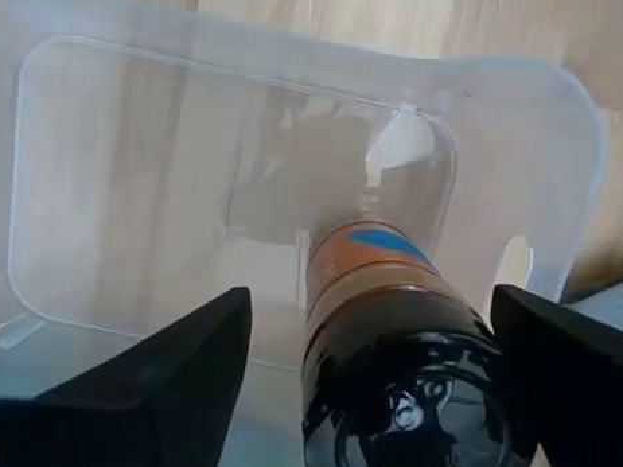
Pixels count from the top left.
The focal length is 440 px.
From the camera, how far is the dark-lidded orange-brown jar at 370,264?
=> Approx. 0.114 m.
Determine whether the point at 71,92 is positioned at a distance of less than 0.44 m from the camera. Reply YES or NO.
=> YES.
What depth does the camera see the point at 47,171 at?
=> Approx. 0.182 m.
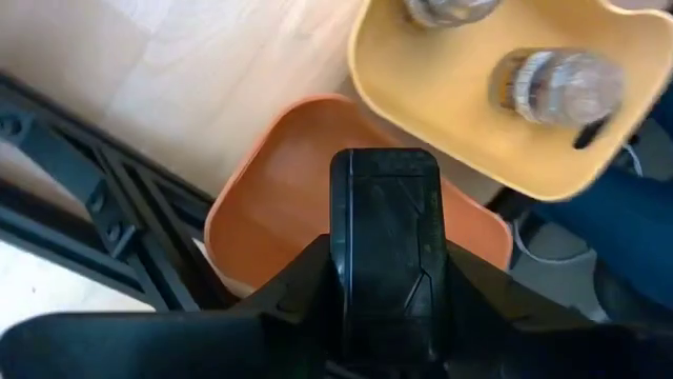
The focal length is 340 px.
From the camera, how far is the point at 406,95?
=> Approx. 0.206 m.
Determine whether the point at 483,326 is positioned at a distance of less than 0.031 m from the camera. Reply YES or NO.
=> NO.
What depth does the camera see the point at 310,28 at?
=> Approx. 0.189 m.
